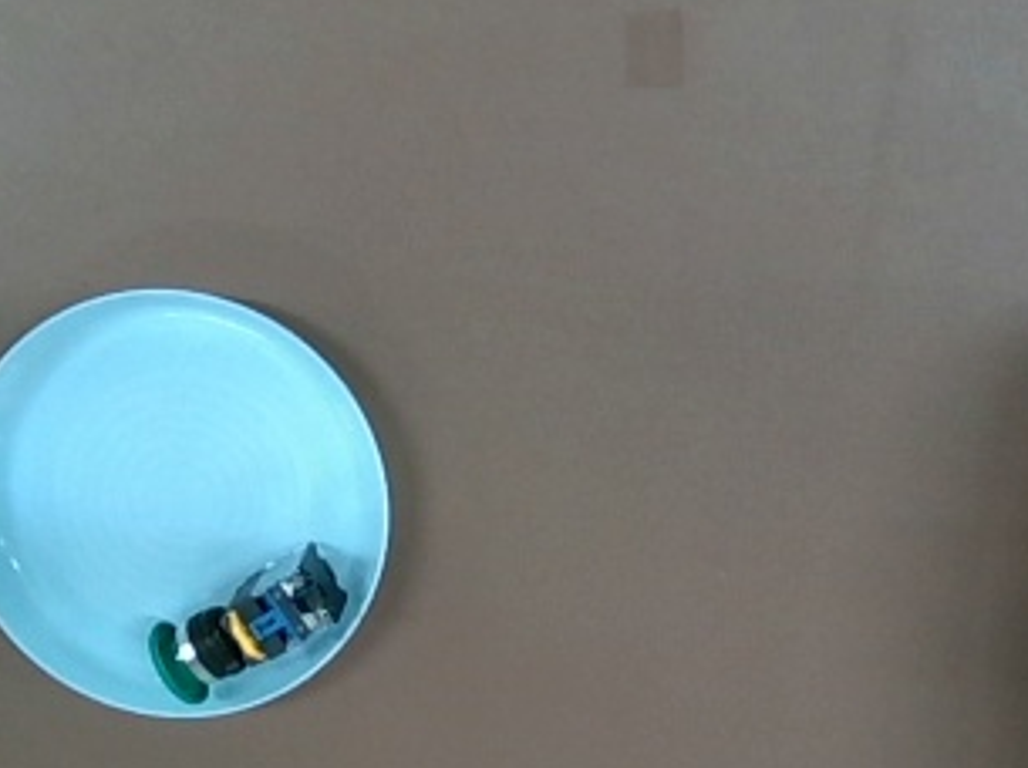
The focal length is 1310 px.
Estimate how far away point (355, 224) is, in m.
0.54
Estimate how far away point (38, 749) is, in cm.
58.9
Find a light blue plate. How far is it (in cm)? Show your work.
Pixel: (156, 442)
Opposite edges: (171, 291), (171, 715)
Apparent span = 715 − 291 = 424 px
Physical span ≈ 18.3 cm
Distance from the camera = focal length × physical span / apparent span = 1310 × 18.3 / 424 = 56.5 cm
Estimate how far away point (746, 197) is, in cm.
52.8
